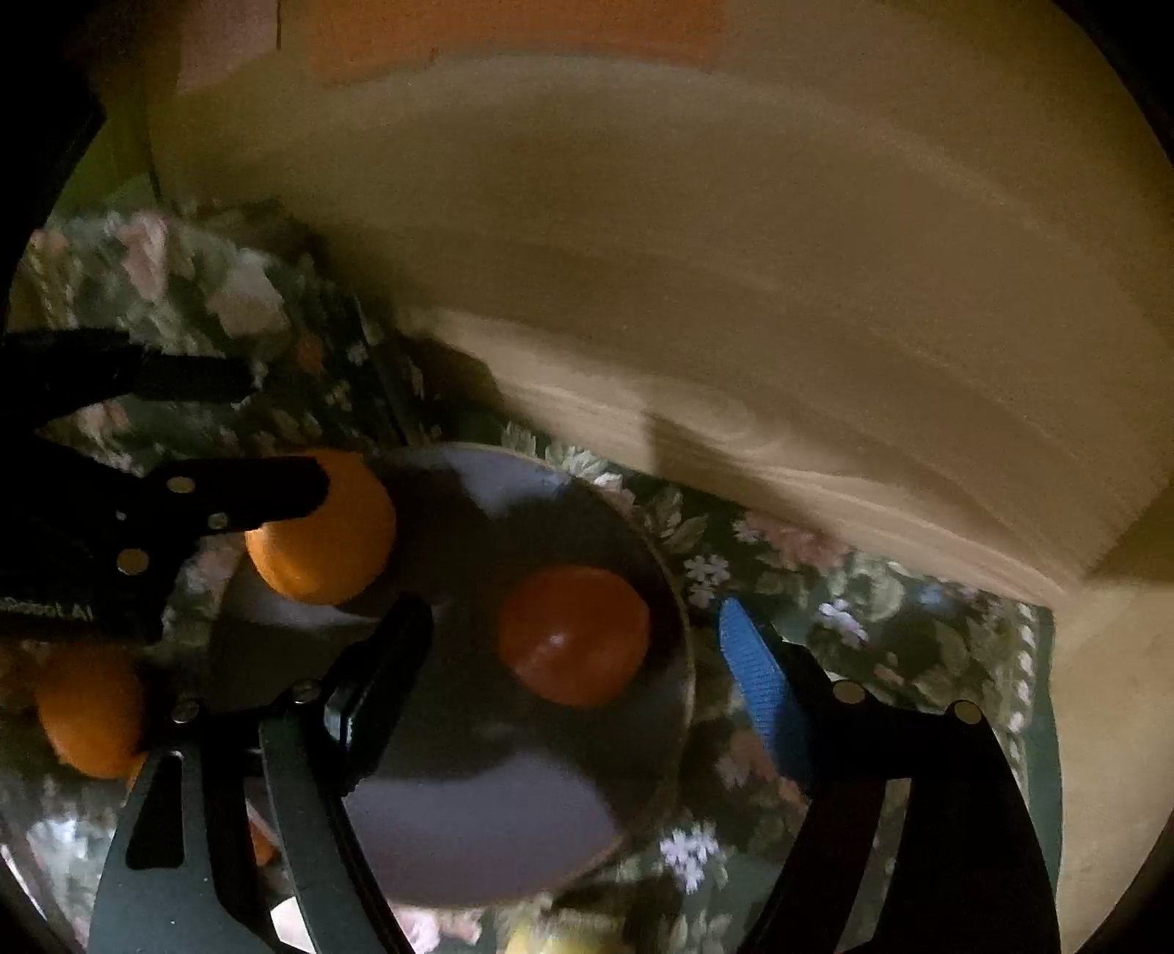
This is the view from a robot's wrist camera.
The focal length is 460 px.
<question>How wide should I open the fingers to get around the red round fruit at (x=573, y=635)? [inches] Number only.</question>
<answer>2.0</answer>
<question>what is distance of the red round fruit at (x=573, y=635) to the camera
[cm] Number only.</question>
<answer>13.5</answer>
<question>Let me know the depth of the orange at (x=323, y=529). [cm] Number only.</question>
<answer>14.5</answer>
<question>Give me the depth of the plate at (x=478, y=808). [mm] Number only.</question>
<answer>128</answer>
